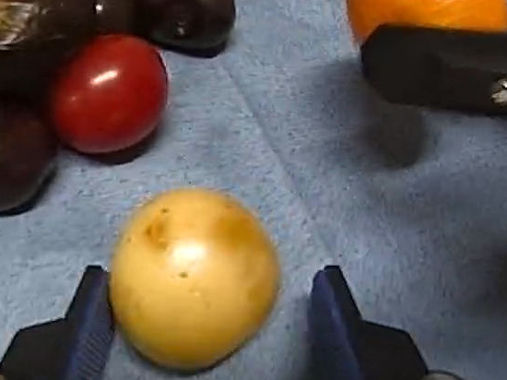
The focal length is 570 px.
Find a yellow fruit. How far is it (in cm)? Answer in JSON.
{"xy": [194, 279], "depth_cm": 10.2}
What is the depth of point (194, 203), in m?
0.111
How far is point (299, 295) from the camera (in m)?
0.133
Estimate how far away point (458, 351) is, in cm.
12.7
